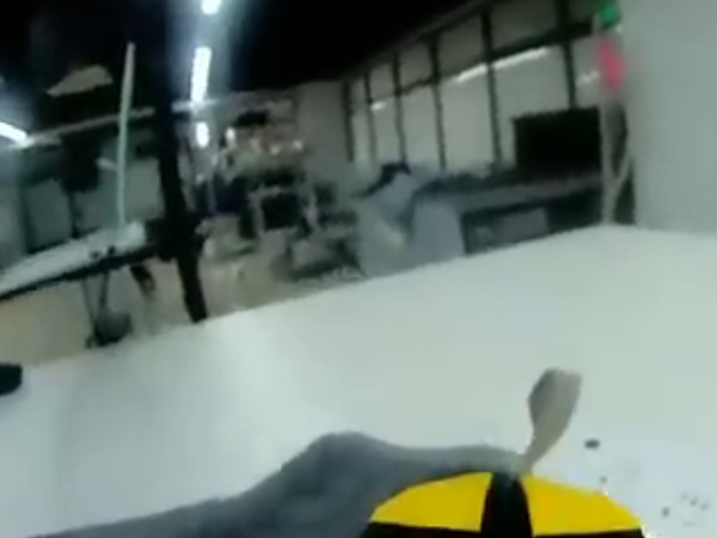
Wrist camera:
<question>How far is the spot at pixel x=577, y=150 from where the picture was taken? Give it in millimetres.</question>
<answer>Maybe 2959 millimetres.</answer>
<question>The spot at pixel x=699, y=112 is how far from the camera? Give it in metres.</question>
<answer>It's about 1.837 metres away.</answer>
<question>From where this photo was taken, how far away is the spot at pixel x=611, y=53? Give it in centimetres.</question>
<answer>Its depth is about 211.9 centimetres.</answer>
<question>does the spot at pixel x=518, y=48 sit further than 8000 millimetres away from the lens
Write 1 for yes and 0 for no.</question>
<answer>0</answer>
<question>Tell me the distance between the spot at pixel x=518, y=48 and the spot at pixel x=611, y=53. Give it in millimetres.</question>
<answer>Approximately 1764 millimetres.</answer>
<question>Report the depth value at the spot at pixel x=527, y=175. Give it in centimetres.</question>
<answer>That's 242.2 centimetres.</answer>
